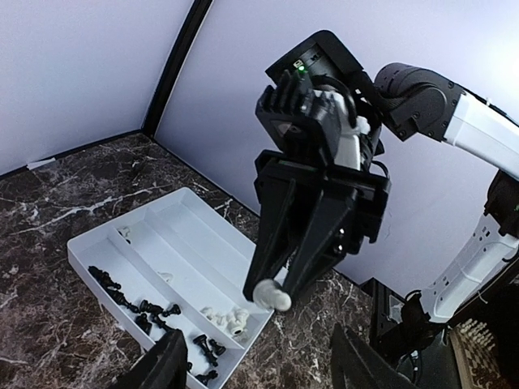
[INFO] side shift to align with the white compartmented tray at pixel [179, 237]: left: 12.2 cm
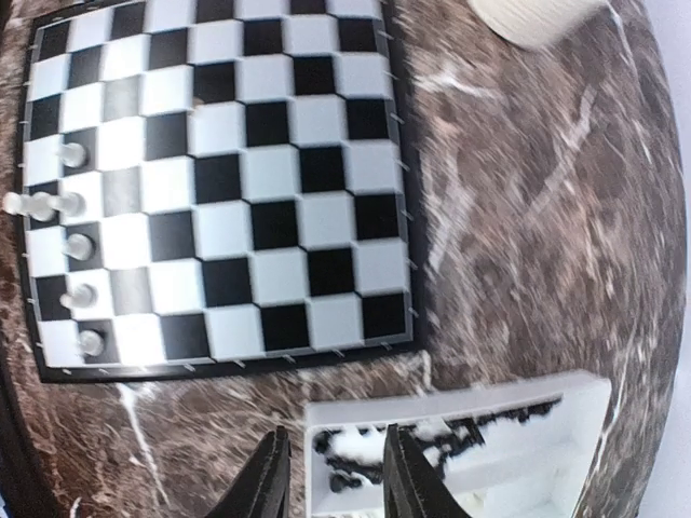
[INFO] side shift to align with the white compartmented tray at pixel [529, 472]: right: 16.7 cm
